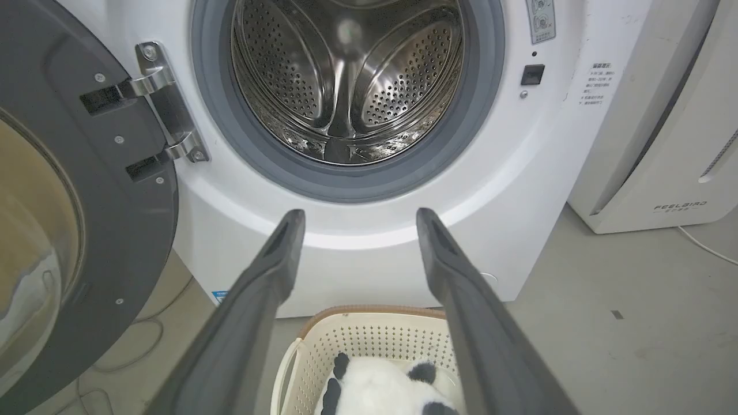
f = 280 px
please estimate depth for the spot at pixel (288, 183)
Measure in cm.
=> roughly 40.0cm
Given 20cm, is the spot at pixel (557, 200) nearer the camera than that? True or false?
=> false
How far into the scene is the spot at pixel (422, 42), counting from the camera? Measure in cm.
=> roughly 63.7cm
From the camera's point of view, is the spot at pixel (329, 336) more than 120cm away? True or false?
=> false
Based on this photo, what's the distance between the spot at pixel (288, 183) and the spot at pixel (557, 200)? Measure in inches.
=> roughly 15.6in
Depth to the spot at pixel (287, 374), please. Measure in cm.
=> roughly 43.2cm
